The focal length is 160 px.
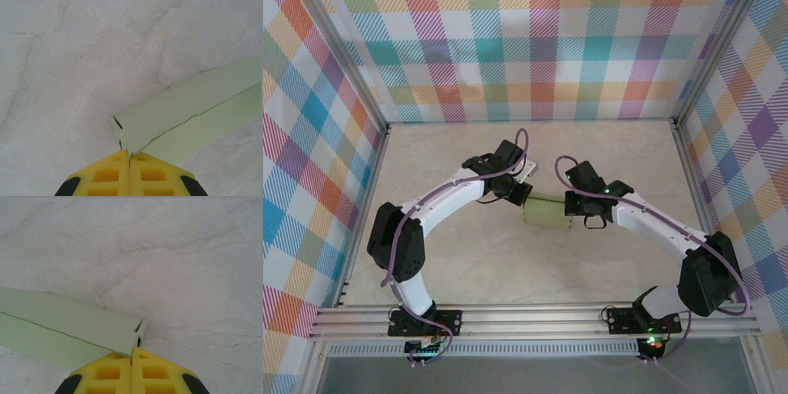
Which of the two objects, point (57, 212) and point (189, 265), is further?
point (57, 212)

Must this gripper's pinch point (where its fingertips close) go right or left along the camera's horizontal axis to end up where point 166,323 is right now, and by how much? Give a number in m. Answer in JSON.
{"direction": "right", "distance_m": 0.048}

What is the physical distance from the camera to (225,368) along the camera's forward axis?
19.7cm

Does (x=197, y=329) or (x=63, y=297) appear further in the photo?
(x=63, y=297)

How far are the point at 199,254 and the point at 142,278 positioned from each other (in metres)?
0.081

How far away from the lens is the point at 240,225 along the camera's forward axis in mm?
204

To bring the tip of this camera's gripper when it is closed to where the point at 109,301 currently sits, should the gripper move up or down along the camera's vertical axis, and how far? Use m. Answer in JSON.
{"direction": "up", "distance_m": 0.029}

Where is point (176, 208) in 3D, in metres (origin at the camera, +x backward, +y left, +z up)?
(-0.217, -0.066, 0.120)

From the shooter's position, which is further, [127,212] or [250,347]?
[127,212]

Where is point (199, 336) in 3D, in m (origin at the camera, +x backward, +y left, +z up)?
(-0.203, -0.090, -0.051)

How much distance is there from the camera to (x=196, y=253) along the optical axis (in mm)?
210

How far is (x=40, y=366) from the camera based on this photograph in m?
0.231

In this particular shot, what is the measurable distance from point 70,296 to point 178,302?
5.93 inches

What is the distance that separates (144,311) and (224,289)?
10.5 cm

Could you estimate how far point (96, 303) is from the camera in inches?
8.87

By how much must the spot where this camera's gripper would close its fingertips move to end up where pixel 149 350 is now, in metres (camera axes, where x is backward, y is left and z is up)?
(-0.118, -0.026, -0.036)

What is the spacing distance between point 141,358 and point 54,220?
252 millimetres

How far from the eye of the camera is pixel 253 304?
0.196 m

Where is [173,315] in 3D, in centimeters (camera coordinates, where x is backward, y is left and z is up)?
(-20.9, -5.9, -2.4)

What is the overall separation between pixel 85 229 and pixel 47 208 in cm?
7.4

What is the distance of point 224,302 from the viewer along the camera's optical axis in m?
0.201

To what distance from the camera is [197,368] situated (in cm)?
20.1

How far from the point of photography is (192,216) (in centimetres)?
21.3

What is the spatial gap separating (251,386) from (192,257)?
17.3cm

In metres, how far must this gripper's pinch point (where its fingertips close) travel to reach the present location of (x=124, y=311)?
0.127
